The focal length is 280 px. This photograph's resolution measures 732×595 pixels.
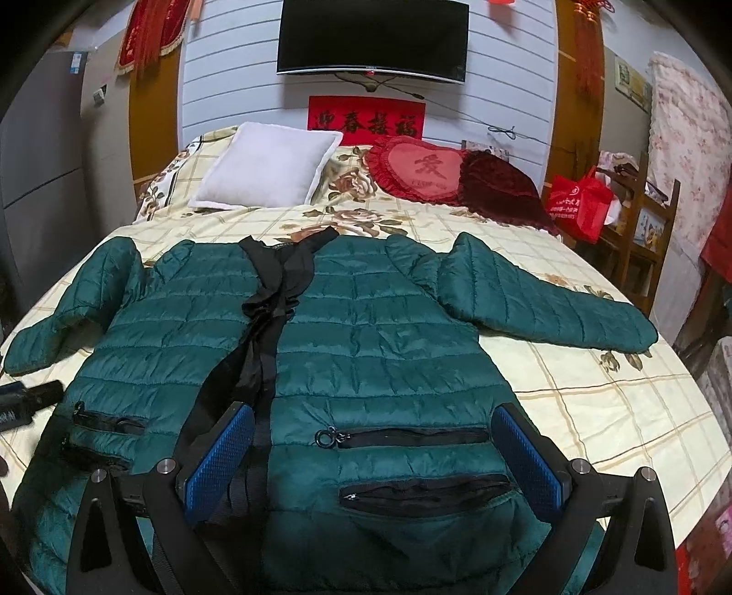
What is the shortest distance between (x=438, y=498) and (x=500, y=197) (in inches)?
46.11

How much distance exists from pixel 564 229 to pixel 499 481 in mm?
1243

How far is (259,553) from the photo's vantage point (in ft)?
0.346

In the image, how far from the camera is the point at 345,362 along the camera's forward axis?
23.7cm

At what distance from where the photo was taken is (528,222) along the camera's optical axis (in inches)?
36.28

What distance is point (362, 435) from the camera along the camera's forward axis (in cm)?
18.2

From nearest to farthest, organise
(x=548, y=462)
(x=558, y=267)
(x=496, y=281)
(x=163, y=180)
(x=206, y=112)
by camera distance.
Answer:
(x=548, y=462)
(x=496, y=281)
(x=558, y=267)
(x=163, y=180)
(x=206, y=112)

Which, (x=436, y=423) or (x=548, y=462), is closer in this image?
(x=548, y=462)

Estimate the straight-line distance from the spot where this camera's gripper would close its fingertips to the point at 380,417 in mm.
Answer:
73

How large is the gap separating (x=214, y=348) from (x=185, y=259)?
0.245 meters

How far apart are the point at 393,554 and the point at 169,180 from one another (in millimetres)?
1194

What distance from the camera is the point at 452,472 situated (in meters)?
0.161

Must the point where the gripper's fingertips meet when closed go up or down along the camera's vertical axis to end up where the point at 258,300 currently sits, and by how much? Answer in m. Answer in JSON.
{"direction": "up", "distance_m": 0.064}

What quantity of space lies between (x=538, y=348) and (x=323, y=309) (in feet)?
0.859

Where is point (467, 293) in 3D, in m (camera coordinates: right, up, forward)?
(0.114, 0.036, 0.312)

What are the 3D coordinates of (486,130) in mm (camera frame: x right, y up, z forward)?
(528, 873, 963)

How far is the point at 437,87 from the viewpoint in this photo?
33.66 inches

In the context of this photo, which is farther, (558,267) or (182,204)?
(182,204)

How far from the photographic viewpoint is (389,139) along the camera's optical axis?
0.993 m

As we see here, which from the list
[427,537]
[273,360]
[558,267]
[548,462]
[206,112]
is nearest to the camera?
[548,462]

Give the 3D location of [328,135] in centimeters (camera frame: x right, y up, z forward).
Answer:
(-14.0, 65.8, 81.5)

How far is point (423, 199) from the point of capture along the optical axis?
99.6 centimetres

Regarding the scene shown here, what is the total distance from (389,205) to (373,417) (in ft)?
2.863

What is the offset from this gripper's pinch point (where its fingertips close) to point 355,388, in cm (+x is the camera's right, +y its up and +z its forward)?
(-1.1, -1.3, 8.5)

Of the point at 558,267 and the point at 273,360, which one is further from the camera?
the point at 558,267

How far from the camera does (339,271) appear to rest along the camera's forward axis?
375 millimetres

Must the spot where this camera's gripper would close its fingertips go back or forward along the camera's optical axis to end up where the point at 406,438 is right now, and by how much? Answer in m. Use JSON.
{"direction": "forward", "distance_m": 0.053}
